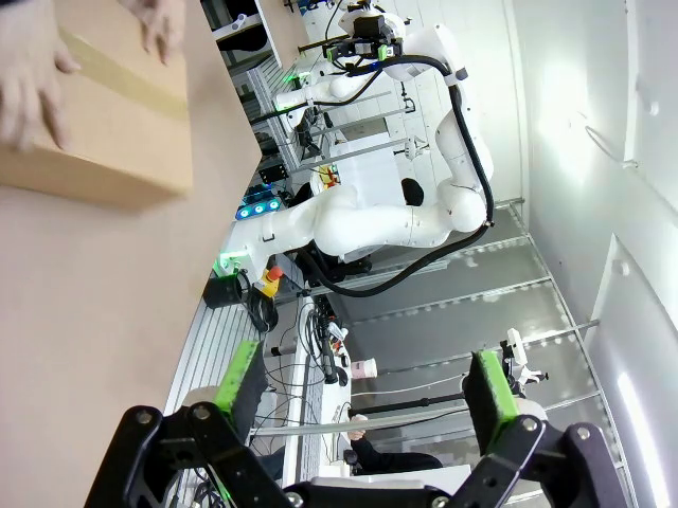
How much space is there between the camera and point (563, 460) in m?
0.082

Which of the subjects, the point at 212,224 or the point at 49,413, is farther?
the point at 212,224

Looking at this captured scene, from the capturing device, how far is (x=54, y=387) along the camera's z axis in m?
0.327

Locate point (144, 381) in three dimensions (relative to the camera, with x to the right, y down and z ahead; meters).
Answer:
(-0.290, 0.155, 0.483)

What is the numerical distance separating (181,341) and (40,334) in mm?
284

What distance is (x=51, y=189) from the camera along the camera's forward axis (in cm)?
37.3

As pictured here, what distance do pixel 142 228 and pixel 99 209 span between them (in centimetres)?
10.8

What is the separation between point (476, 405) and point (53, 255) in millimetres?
493

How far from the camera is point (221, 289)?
807 mm

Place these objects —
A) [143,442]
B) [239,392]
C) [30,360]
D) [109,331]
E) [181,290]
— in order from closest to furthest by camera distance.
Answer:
[143,442] → [239,392] → [30,360] → [109,331] → [181,290]

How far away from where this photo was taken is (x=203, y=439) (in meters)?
0.084

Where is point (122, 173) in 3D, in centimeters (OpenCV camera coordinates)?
(-27.9, -12.5, 40.9)

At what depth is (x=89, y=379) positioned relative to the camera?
38.5 centimetres

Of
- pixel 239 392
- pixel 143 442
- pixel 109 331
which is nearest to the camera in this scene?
pixel 143 442

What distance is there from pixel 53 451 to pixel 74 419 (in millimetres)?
54

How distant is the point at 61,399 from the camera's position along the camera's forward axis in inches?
13.04

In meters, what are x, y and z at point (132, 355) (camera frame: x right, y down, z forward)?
(-0.305, 0.116, 0.479)

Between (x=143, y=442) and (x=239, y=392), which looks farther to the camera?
(x=239, y=392)

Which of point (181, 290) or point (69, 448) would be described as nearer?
point (69, 448)

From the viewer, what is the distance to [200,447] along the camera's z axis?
8.3 cm

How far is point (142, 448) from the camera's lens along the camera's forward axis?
79 mm

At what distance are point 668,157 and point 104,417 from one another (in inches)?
117.27

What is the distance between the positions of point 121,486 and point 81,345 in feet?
1.411
